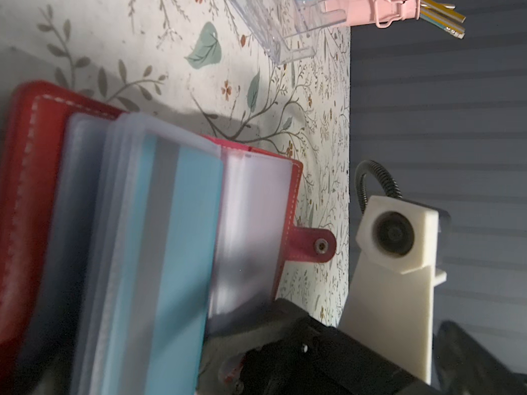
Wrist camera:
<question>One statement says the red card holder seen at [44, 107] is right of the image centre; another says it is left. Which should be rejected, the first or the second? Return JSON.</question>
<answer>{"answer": "the first"}</answer>
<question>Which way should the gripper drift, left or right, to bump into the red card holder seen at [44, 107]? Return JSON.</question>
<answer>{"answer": "left"}</answer>
